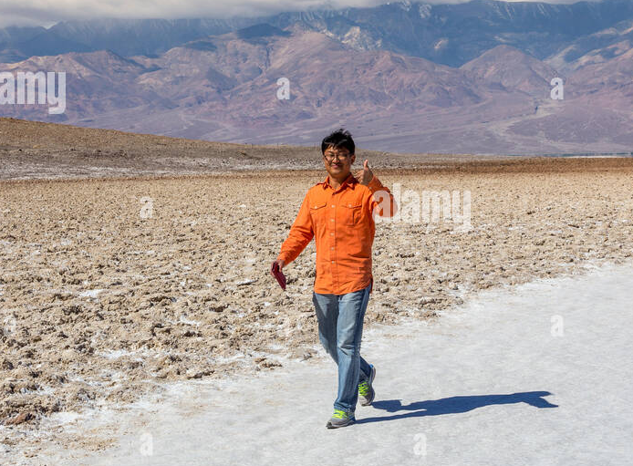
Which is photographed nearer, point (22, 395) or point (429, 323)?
point (22, 395)

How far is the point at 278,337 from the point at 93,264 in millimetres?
6280

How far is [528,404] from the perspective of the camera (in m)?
7.05

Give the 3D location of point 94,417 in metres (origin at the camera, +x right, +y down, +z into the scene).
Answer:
(-1.70, 1.43, 7.20)

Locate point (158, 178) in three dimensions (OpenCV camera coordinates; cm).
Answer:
(-896, -312, 5319)

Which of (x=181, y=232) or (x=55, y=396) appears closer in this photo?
(x=55, y=396)

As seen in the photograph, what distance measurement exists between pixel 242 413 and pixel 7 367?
2.62 m

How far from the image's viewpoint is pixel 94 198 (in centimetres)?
3416

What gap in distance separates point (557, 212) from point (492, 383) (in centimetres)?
1855

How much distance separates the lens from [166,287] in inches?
505

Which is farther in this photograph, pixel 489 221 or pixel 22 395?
pixel 489 221

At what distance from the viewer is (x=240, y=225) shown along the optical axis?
73.5 feet

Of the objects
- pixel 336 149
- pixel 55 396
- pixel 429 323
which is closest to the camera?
pixel 336 149

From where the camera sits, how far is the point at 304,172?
63617 mm

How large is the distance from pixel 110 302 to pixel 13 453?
17.6 ft

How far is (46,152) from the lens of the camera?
62044mm

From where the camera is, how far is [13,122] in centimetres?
7462

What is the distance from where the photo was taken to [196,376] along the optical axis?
27.3 ft

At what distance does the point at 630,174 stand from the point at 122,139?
135ft

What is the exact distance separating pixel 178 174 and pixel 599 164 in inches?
1443

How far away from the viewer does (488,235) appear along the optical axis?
1923cm

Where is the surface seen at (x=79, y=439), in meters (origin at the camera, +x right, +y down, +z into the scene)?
(-1.68, 1.48, 6.70)

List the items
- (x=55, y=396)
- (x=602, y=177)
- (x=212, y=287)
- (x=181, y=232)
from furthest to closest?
(x=602, y=177)
(x=181, y=232)
(x=212, y=287)
(x=55, y=396)
